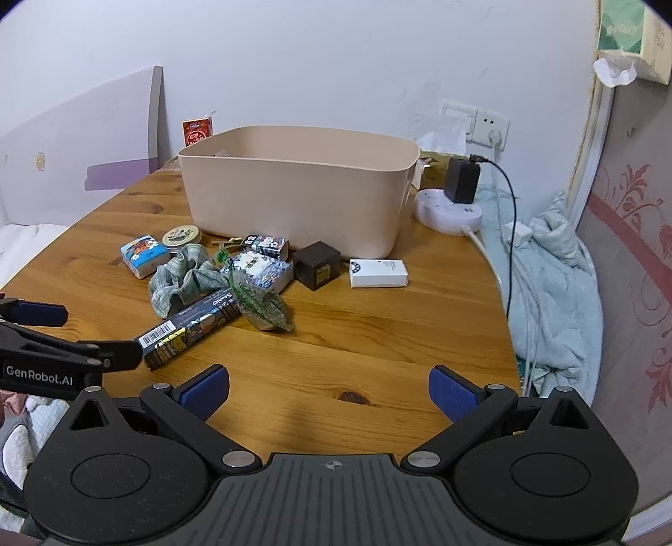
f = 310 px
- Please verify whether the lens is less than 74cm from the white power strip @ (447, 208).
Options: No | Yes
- Yes
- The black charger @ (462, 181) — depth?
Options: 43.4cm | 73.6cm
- 43.4cm
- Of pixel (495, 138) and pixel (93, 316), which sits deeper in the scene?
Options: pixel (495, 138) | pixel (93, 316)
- pixel (495, 138)
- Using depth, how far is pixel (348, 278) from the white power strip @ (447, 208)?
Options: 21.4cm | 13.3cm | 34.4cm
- 21.4cm
